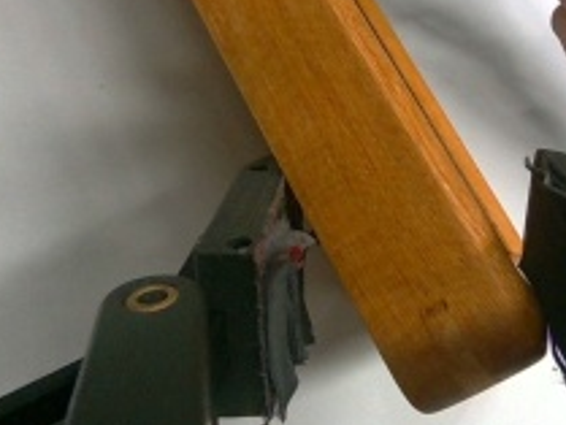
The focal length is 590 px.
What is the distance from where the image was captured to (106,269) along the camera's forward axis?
0.145 meters

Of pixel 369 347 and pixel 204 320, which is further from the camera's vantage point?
pixel 369 347

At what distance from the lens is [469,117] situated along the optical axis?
23.3cm

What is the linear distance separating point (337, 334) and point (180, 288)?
95 millimetres

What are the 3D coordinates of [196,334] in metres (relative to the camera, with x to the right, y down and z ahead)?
(-0.009, 0.013, 0.066)

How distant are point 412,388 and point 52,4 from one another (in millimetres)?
145

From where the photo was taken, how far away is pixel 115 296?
0.241 feet

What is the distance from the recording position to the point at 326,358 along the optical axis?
15.8 cm

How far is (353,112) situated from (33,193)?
0.286ft

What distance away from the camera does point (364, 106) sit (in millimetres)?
93

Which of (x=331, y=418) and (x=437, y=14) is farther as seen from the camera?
(x=437, y=14)

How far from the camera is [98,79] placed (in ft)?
0.548

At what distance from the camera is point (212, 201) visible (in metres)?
0.164

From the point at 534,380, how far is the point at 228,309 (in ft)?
0.472

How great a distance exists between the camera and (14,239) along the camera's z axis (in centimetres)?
13.9

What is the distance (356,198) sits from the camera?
93 millimetres

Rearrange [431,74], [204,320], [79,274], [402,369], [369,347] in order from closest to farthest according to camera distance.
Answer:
[204,320], [402,369], [79,274], [369,347], [431,74]

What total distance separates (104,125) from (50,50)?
0.086 ft

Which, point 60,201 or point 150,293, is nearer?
point 150,293

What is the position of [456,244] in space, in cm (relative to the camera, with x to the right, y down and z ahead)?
(2.7, 0.5, 8.7)

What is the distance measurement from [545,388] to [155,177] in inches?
5.41

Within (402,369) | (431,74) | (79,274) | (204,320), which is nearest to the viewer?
(204,320)

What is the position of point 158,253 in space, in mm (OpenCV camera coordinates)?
(-30, 10, 152)
